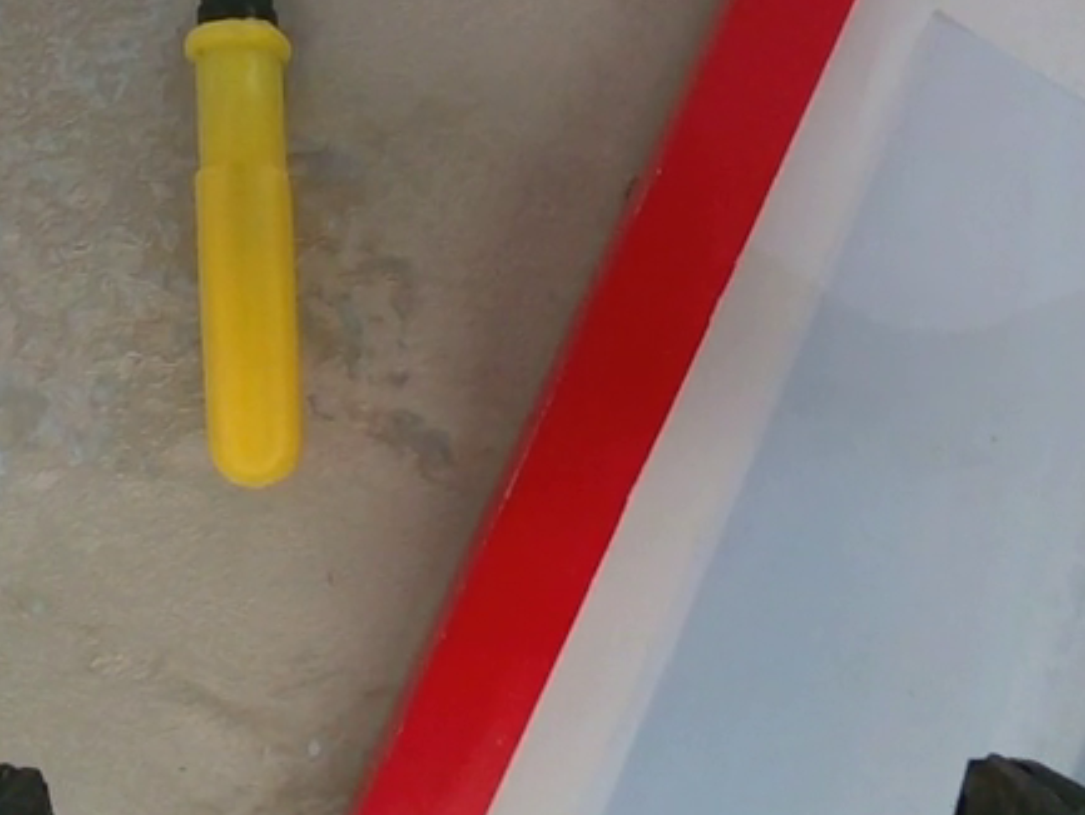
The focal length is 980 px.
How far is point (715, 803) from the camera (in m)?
0.202
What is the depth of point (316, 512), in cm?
19.0
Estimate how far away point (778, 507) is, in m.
0.204
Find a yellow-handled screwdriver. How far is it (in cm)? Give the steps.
Location: (234, 46)
Edge pixels: (197, 179), (288, 176)
Size in pixels = √((288 - 197)² + (179 - 176)²) = 91 px
Real size ≈ 1.6 cm
Distance = focal length · real size / size in pixels = 980 · 1.6 / 91 = 17.2 cm
